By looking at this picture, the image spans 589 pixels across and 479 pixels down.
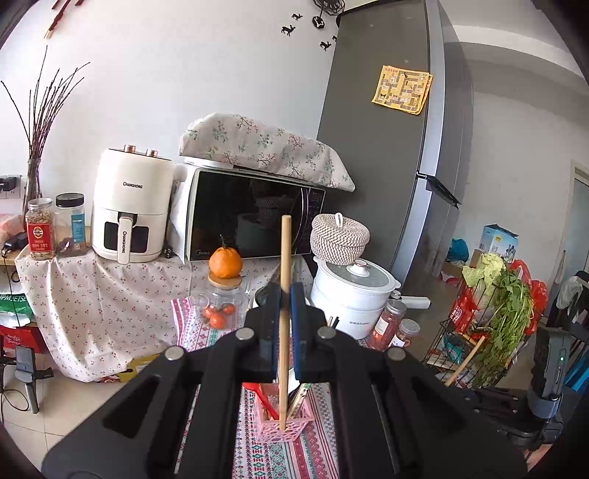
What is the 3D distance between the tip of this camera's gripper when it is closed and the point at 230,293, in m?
0.413

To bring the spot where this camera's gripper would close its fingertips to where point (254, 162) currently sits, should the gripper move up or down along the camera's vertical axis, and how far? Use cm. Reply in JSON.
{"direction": "up", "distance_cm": 21.0}

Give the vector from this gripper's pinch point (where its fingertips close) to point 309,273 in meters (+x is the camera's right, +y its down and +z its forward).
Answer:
(0.099, 0.129, 0.751)

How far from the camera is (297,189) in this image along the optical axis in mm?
697

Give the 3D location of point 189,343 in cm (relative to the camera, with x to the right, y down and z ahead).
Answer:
(-21.1, 24.7, 42.5)

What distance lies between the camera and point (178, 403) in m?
0.047

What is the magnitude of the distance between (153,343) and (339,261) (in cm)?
61.7

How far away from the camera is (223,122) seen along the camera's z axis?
46.9 cm

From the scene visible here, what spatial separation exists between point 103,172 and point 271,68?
0.781 metres

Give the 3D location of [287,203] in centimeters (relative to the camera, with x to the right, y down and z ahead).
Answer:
(0.9, -8.6, 69.7)

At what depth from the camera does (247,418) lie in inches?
11.35

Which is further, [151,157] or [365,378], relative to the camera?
[151,157]

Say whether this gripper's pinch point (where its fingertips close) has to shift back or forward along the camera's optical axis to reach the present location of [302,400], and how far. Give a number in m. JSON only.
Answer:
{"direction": "forward", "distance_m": 0.133}

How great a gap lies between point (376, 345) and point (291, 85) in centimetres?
105.7

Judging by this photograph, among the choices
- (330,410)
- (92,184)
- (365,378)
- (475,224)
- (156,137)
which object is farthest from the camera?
(475,224)

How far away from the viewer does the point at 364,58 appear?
0.769m

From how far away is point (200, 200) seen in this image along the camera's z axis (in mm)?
522

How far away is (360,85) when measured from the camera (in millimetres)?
811

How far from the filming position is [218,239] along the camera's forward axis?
1.937ft

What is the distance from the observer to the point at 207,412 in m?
0.042

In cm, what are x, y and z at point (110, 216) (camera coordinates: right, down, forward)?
(-43.0, -3.8, 44.0)

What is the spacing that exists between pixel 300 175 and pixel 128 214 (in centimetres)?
49.0

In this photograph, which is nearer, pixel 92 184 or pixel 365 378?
pixel 365 378

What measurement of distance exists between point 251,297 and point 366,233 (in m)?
0.356

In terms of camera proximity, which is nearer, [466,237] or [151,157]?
[151,157]

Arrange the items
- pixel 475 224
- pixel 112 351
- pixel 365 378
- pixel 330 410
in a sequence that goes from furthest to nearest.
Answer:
pixel 475 224, pixel 112 351, pixel 330 410, pixel 365 378

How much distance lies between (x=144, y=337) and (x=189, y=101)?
2.658ft
